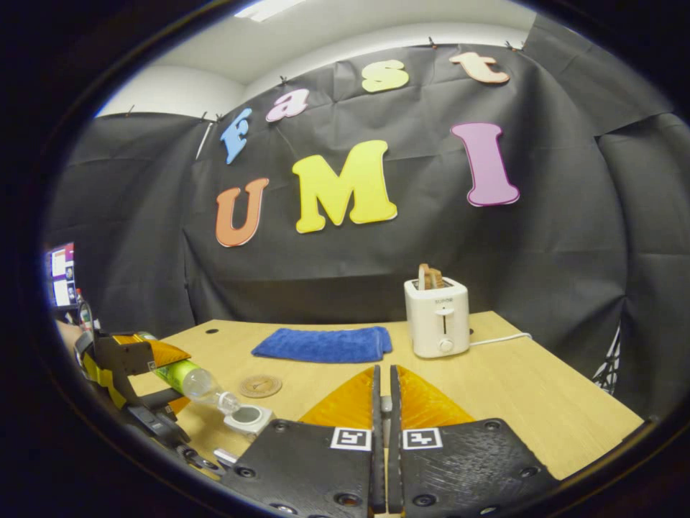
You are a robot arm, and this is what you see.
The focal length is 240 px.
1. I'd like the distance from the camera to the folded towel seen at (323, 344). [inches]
21.9 in from the camera.
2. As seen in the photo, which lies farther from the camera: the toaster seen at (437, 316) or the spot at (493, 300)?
The spot at (493, 300) is more distant.
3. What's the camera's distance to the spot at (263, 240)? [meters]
About 0.839 m from the camera.
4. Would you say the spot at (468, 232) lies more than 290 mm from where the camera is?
Yes.
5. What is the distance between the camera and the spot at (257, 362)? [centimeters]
Roughly 48.8 cm from the viewpoint.
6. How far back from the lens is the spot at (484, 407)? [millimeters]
214 mm, roughly.
